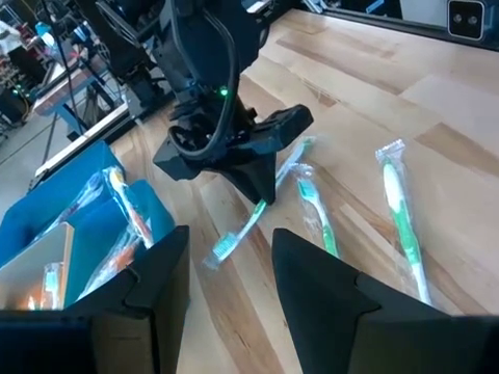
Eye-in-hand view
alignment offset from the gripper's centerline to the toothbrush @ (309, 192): 10.3 centimeters to the right / 7.1 centimeters down
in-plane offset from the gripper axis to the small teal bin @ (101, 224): 15.6 centimeters to the left / 15.4 centimeters down
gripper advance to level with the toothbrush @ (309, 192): 24.4 centimeters
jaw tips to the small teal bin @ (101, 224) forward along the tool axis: 33.4 centimeters
